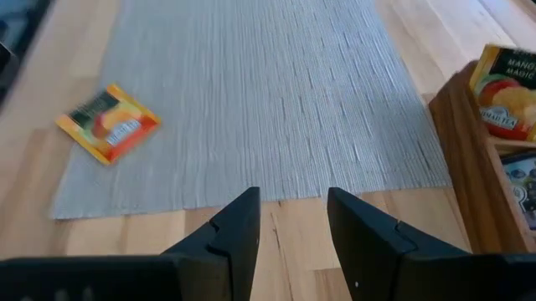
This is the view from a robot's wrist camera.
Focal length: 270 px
The distance from the fingertips to the orange tea sachet at (x=505, y=92) is 24.3 centimetres.
